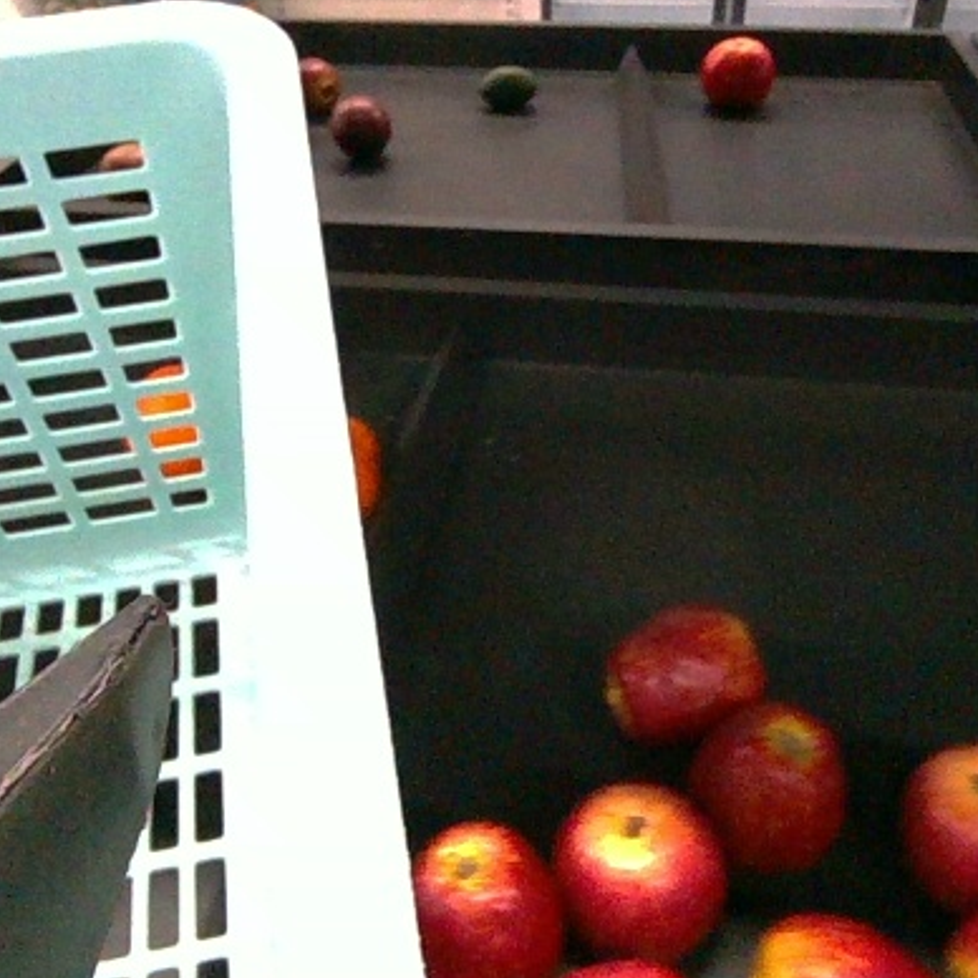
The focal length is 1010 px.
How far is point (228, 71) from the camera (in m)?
0.255
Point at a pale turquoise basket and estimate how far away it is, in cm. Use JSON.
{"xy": [23, 303], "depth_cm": 31.4}
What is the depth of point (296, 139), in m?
0.239
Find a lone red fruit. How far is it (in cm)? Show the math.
Location: (742, 69)
Opposite edges: (737, 36), (737, 114)
Size in pixels = 114 - 36 = 78 px
Real size ~ 9.4 cm
Distance = focal length * real size / size in pixels = 1010 * 9.4 / 78 = 121.7 cm
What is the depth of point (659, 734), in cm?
56.1
